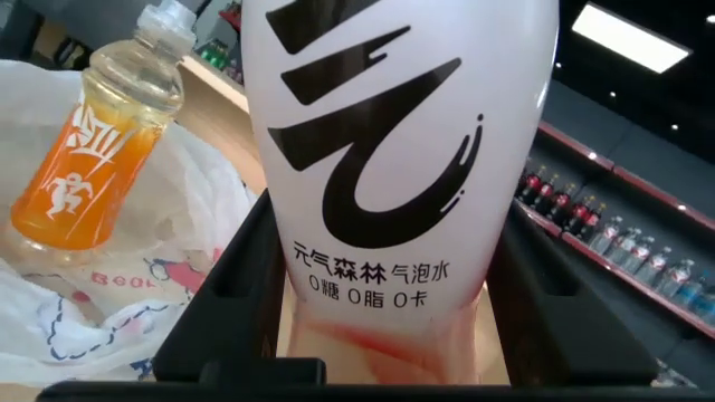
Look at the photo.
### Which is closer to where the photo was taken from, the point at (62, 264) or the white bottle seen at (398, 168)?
white bottle seen at (398, 168)

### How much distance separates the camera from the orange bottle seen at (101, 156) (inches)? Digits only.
11.1

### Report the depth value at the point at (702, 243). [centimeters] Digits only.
159.9

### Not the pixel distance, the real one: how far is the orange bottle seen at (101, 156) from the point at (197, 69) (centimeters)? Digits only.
35.7

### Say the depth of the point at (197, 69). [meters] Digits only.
0.585

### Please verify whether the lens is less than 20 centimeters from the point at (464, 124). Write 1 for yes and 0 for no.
1

